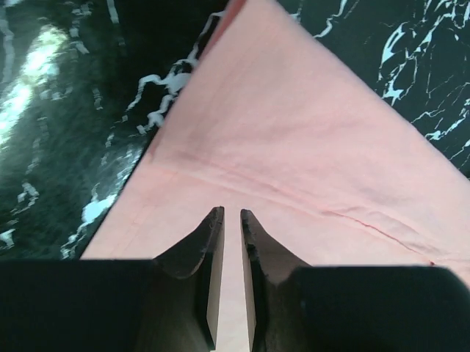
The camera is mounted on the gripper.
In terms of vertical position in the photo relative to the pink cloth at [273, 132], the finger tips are further down.
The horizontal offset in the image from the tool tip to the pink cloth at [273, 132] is 3 cm right.
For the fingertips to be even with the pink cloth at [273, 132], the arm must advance 7 cm.
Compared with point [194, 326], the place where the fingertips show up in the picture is higher.
